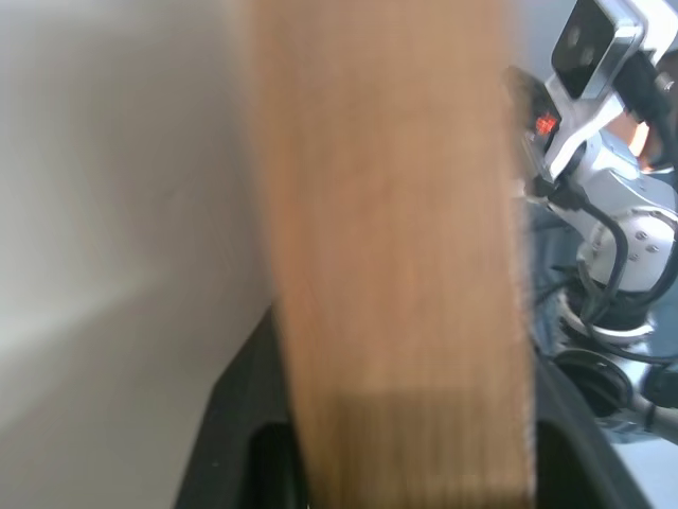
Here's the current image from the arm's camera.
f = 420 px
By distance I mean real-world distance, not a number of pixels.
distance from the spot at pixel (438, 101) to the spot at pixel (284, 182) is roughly 0.026 meters
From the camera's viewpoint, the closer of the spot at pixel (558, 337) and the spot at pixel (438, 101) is the spot at pixel (438, 101).
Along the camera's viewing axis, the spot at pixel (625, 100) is 0.211 meters out.
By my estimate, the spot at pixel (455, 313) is 0.060 meters from the camera.
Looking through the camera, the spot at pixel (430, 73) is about 0.061 meters away.
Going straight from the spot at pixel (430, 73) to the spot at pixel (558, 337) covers 0.325 meters.
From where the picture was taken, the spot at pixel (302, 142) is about 0.064 meters away.
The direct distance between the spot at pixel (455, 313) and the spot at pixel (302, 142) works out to 0.034 meters.
